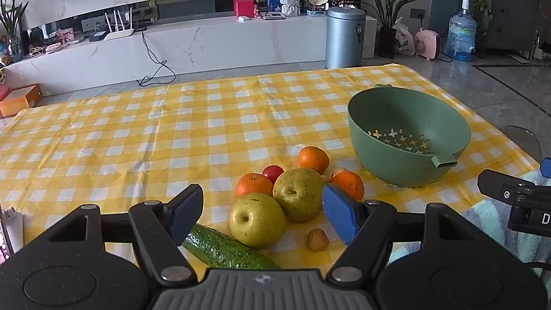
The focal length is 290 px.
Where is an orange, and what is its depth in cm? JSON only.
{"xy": [311, 158], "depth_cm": 39.5}
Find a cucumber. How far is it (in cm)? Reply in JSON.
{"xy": [218, 251], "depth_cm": 26.7}
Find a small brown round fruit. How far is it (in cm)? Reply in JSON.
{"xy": [318, 242], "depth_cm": 29.6}
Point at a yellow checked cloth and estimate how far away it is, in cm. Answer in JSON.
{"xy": [115, 152], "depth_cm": 46.6}
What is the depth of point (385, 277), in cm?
5.6
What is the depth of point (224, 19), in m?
1.88
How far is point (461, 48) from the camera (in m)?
2.10
